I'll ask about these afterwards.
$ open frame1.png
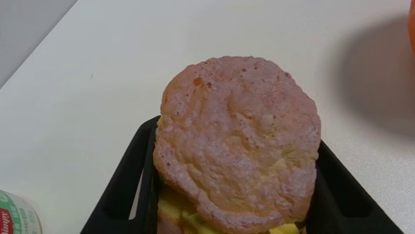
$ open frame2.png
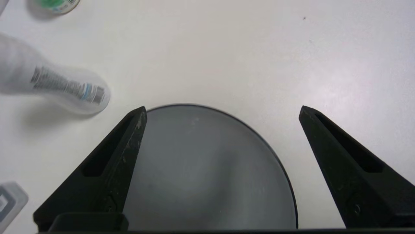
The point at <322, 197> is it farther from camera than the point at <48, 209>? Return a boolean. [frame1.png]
False
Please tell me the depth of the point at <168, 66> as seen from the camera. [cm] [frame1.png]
17.9
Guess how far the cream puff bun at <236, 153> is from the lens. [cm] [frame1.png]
8.3
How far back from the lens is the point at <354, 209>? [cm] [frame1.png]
8.2
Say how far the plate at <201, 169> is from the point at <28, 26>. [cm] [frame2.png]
31.6
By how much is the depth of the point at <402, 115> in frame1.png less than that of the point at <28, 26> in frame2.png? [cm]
15.2
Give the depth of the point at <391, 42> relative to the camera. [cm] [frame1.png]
16.0
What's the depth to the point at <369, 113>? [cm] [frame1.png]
14.5
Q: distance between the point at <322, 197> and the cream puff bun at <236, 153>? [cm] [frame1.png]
2.6
